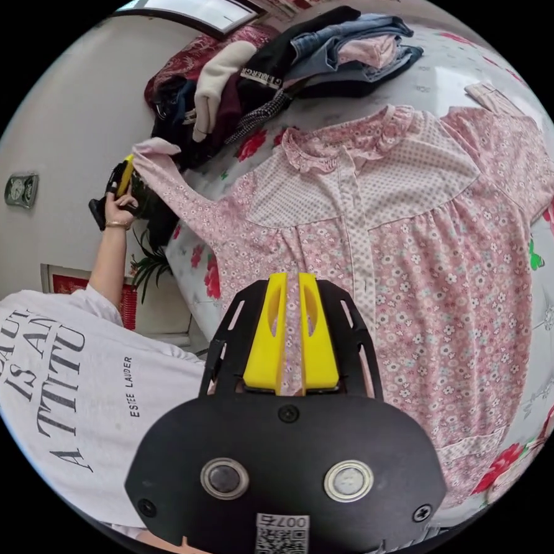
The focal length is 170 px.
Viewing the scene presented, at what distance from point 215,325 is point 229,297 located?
0.311ft

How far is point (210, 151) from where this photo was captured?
1.845ft

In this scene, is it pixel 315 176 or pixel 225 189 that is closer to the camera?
pixel 315 176

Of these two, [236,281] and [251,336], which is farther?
[236,281]

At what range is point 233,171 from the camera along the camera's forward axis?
472mm

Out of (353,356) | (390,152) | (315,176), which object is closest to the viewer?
(353,356)

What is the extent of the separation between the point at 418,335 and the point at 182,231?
77.1 cm

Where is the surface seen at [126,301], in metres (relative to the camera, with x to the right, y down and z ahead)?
(-1.549, 0.247, 1.394)

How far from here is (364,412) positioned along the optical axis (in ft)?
0.133

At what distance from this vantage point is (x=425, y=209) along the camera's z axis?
0.505 ft

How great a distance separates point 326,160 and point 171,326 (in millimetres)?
2229

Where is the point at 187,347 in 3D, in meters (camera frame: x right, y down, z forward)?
(-1.097, 0.860, 1.887)

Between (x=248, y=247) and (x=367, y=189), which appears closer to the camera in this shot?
(x=367, y=189)

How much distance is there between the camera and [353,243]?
0.207 m

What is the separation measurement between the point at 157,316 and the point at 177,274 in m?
1.511

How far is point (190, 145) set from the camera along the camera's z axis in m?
0.530

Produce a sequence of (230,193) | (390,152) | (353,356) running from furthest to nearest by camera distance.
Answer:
(230,193) > (390,152) > (353,356)

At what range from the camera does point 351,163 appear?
0.698 feet

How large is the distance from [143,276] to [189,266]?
1020 mm

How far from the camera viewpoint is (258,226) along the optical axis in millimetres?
327

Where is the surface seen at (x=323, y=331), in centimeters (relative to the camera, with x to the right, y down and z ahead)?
(2.2, 2.5, 7.7)

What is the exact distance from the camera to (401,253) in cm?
17.0

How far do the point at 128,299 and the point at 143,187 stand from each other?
1.200 m
